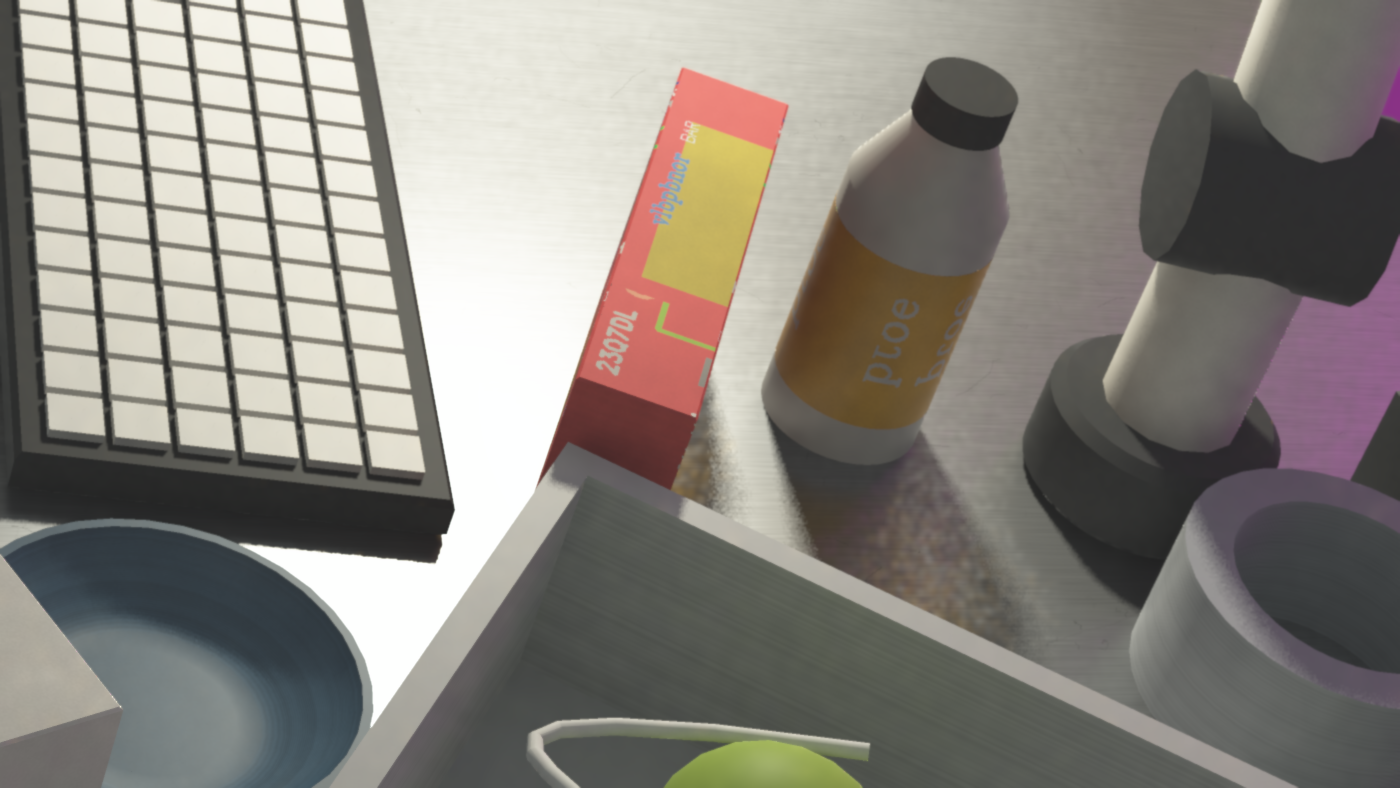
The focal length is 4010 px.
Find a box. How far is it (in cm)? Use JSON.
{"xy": [672, 281], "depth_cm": 115.4}
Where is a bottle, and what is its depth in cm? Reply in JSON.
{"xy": [895, 271], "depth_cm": 122.3}
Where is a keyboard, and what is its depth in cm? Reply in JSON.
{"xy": [210, 265], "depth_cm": 122.2}
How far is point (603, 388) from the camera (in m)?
1.106
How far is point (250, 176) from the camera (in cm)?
126.3
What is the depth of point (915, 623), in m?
1.095
